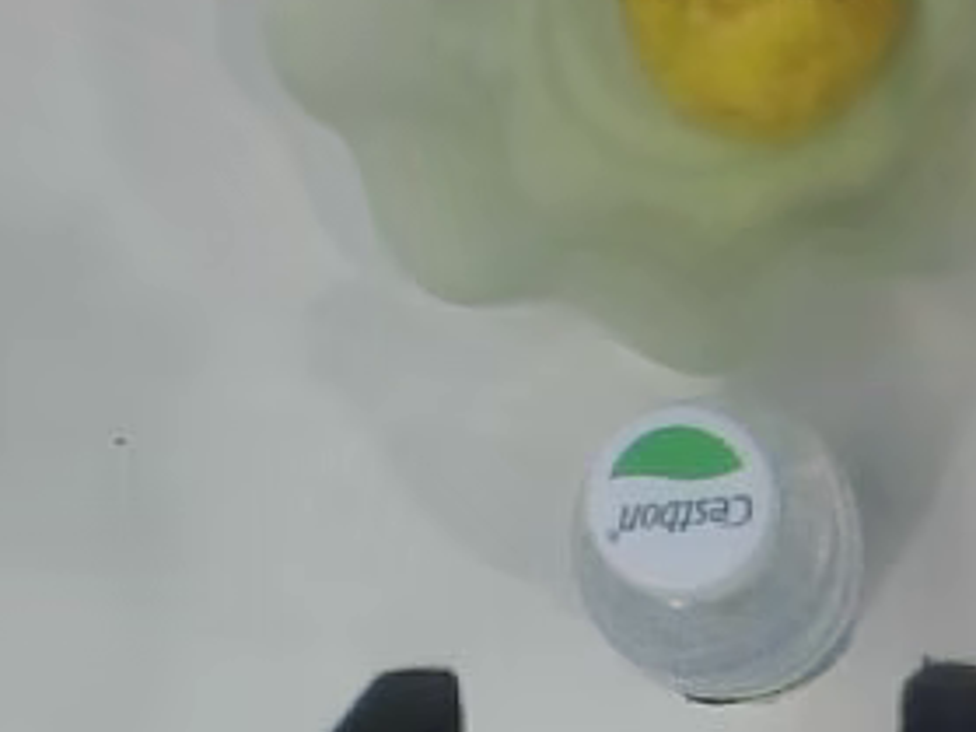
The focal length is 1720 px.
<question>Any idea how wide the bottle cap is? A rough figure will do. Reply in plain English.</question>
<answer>Edge to edge, the bottle cap spans 31 millimetres.</answer>
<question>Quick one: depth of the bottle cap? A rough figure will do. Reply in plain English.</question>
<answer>The estimated depth of the bottle cap from the camera is 278 millimetres.</answer>
